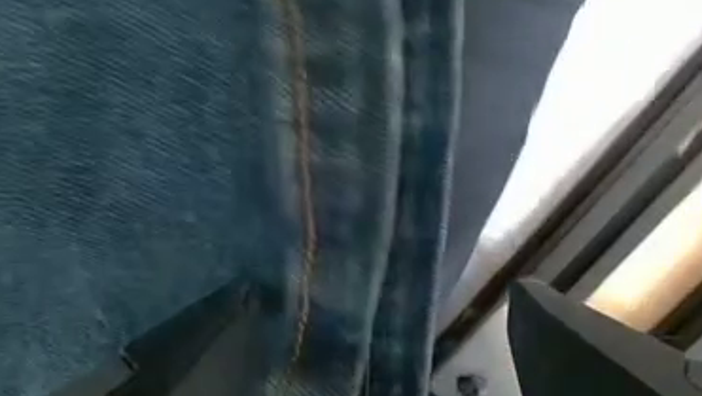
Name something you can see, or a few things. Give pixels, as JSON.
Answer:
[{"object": "stitched hem", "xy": [322, 143]}, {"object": "frame rail", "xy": [701, 160]}]

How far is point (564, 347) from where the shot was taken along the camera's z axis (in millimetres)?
86

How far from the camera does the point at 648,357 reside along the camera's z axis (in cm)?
7.6

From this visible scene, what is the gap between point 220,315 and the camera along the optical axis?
0.086m

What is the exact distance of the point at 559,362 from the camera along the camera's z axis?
0.087 metres

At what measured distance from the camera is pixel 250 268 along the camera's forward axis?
11.4 cm

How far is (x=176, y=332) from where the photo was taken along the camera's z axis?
0.080 m

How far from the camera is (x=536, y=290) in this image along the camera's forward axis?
10.0cm
